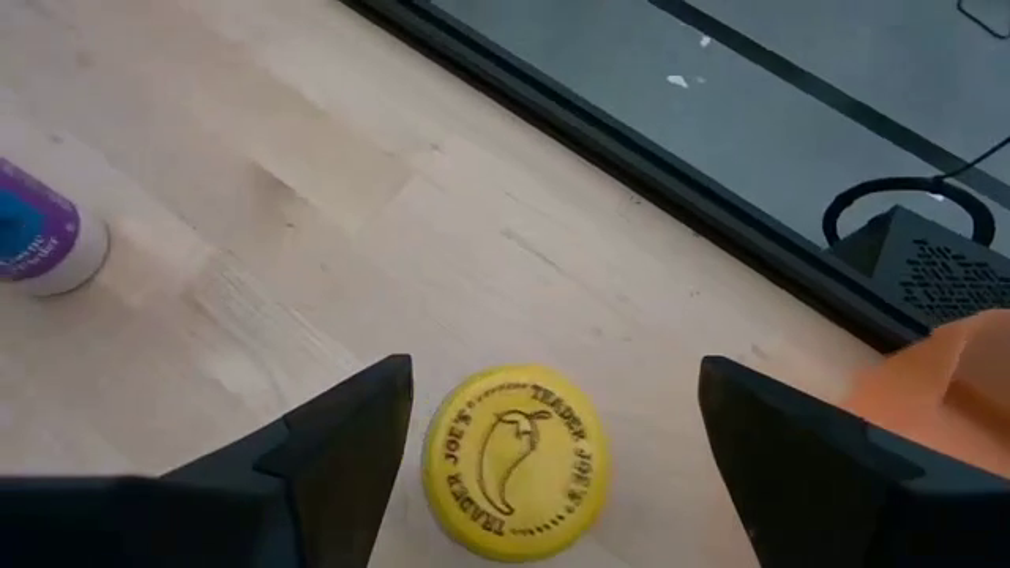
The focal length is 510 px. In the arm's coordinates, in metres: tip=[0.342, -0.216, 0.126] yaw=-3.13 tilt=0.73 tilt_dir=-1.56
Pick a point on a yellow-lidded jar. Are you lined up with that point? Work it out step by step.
Yellow-lidded jar: pixel (513, 463)
Going straight down, the gripper lands at: (549, 395)
Gap right in the picture ≈ -0.010 m
Gap up in the picture ≈ -0.017 m
Picture right, in the arm's axes = (cos(yaw), sin(yaw)) = (cos(-3.13), sin(-3.13)) = (-1.000, -0.012)
Picture up, in the arm's axes = (-sin(yaw), cos(yaw)) = (0.012, -1.000)
Move = gap right * picture right + gap up * picture up = -0.010 * (-1.000, -0.012) + (-0.017) * (0.012, -1.000) = (0.010, 0.017) m
Target = tip + move = (0.342, -0.216) + (0.010, 0.017) = (0.352, -0.199) m
Length of the move = sqrt(0.010^2 + 0.017^2) = 0.01972 m
Lined up (within 0.02 m)? 0.01972 < 0.02, so yes
